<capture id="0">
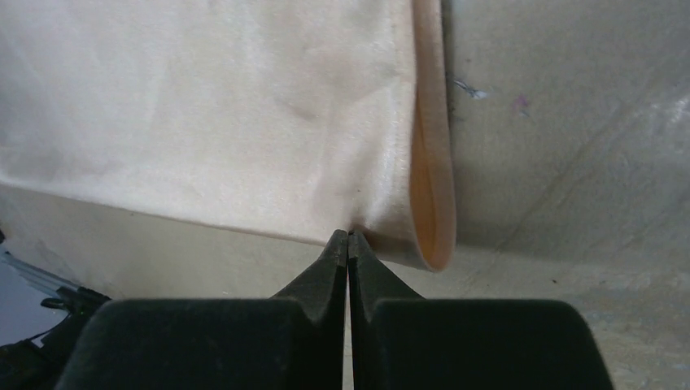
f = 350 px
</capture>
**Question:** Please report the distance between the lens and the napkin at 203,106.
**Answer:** 15.7cm

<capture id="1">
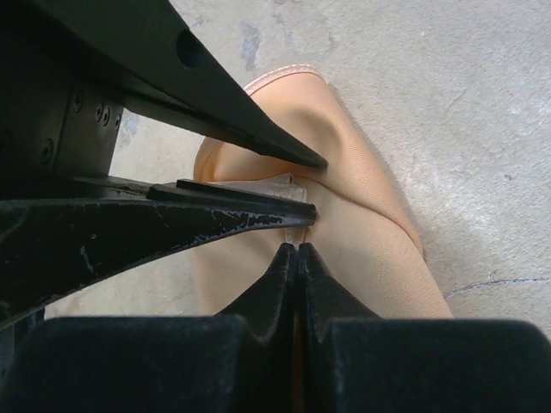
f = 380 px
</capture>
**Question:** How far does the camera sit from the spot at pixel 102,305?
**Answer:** 25.3cm

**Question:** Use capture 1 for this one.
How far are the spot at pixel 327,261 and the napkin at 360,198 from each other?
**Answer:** 2.7cm

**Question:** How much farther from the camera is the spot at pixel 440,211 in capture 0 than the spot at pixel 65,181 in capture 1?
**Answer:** 3.4cm

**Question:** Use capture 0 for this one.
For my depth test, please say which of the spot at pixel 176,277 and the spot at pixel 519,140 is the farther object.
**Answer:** the spot at pixel 176,277

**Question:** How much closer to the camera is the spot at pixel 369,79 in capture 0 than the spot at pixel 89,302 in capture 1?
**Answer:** 15.2cm

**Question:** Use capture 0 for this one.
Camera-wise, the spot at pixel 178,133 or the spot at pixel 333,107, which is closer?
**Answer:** the spot at pixel 333,107

